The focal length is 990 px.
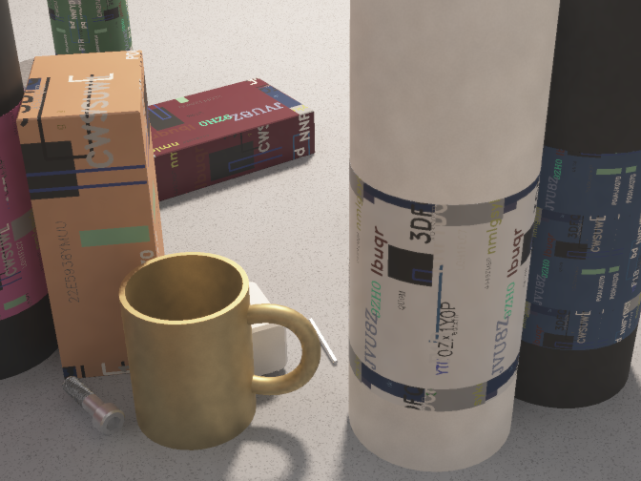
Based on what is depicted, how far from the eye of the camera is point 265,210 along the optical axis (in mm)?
734

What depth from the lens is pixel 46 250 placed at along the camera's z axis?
523 mm

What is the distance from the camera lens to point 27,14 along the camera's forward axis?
1.124m

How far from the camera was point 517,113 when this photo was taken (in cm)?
40.8

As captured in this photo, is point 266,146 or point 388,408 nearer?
point 388,408

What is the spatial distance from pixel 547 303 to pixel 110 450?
9.44 inches

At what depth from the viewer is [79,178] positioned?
0.505 metres

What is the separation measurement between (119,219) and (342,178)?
28.6 centimetres

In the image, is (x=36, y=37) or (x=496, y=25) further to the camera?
(x=36, y=37)

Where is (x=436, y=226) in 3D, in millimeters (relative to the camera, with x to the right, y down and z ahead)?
(50, -6, 428)

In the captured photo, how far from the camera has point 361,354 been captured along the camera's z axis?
0.492m

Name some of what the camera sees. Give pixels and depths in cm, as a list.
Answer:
- mug [204,355]: 48.9 cm
- bolt [95,407]: 53.0 cm
- box [90,196]: 51.1 cm

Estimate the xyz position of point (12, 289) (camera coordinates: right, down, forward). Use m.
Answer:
(-0.170, 0.027, 0.548)

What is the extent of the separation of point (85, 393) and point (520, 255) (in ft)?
0.813

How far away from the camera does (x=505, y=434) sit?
0.517 metres

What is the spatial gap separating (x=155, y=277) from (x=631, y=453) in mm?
265

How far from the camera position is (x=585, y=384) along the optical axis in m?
0.535

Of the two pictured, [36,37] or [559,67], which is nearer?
[559,67]
